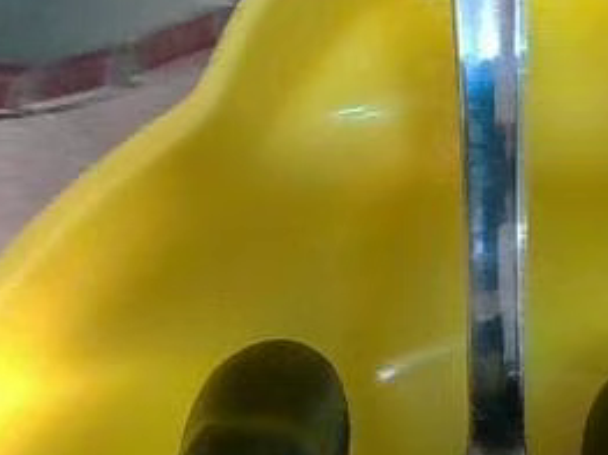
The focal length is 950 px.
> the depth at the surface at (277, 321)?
About 11.0 cm.
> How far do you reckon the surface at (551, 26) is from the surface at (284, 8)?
~2.6 cm
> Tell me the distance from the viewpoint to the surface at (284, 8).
Maybe 9.1 cm.
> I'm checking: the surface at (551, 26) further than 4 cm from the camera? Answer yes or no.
yes
